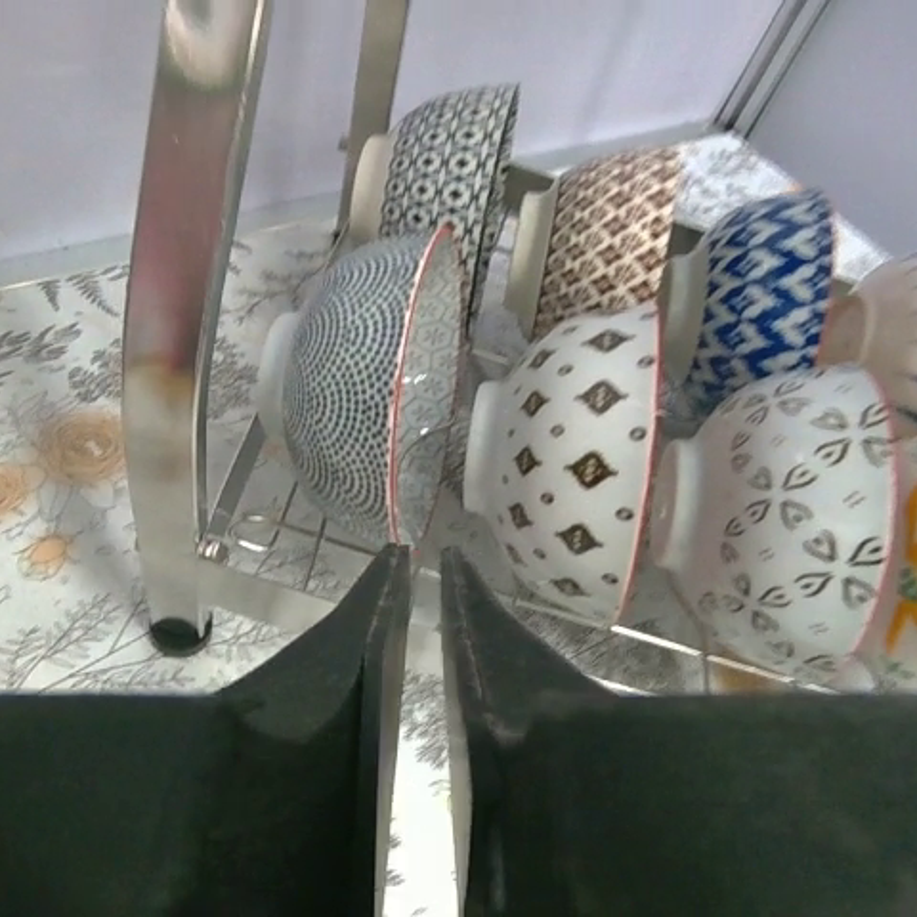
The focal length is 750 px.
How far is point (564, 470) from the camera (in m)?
0.22
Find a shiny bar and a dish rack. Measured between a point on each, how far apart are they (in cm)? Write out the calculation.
Shiny bar: pixel (213, 39), depth ≈ 14.0 cm
Dish rack: pixel (191, 572), depth ≈ 23.3 cm
Difference in the image plane ≈ 11.9 cm
Depth difference = 23.3 - 14.0 = 9.3 cm
Straight-line distance = √(difference in the image plane² + depth difference²) = √(11.9² + 9.3²) = 15.1 cm
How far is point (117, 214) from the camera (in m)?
0.41
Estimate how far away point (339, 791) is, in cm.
5.1
